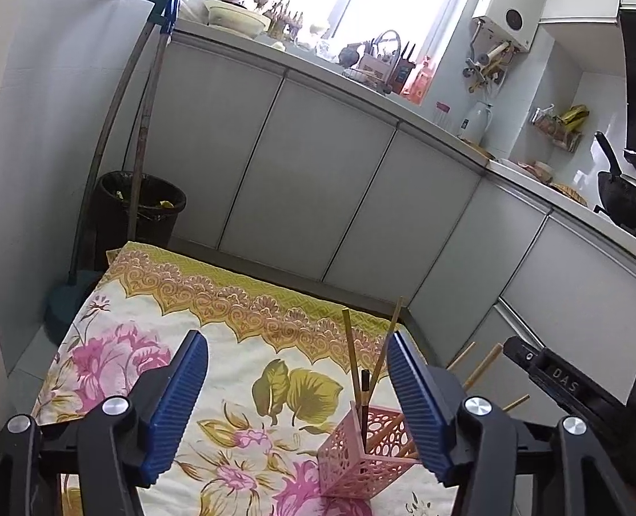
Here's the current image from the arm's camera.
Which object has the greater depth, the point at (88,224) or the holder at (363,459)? The point at (88,224).
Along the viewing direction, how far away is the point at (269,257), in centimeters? 125 cm.
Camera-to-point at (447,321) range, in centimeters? 120 cm.
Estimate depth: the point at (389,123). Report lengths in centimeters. 108 cm.
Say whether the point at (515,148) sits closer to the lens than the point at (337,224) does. No.
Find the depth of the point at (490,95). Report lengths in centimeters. 158 cm.
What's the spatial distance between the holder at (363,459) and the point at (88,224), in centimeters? 89 cm.
